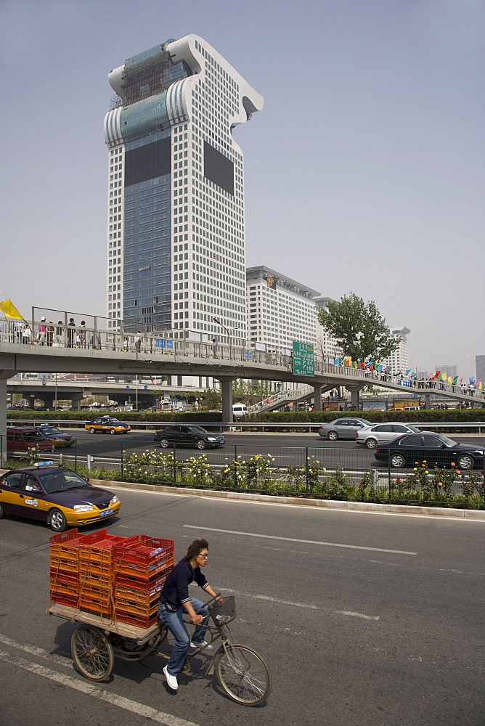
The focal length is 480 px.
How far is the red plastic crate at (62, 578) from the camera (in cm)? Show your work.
Edges: (49, 577), (79, 577)
Real size ≈ 33.2 cm
Size in pixels = 79 - 49 = 30 px
Depth = focal length × real size / size in pixels = 480 × 33.2 / 30 = 531.2 cm
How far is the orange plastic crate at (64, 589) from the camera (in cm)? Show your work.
Edges: (49, 590), (78, 590)
Real size ≈ 32.6 cm
Size in pixels = 78 - 49 = 29 px
Depth = focal length × real size / size in pixels = 480 × 32.6 / 29 = 539.6 cm
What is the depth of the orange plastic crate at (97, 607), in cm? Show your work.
Edges: (78, 608), (112, 608)
Real size ≈ 36.5 cm
Size in pixels = 112 - 78 = 34 px
Depth = focal length × real size / size in pixels = 480 × 36.5 / 34 = 515.3 cm
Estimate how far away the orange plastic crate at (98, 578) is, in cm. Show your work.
Edges: (79, 577), (112, 580)
Real size ≈ 35.4 cm
Size in pixels = √((112 - 79)² + (580 - 577)²) = 33 px
Depth = focal length × real size / size in pixels = 480 × 35.4 / 33 = 514.9 cm
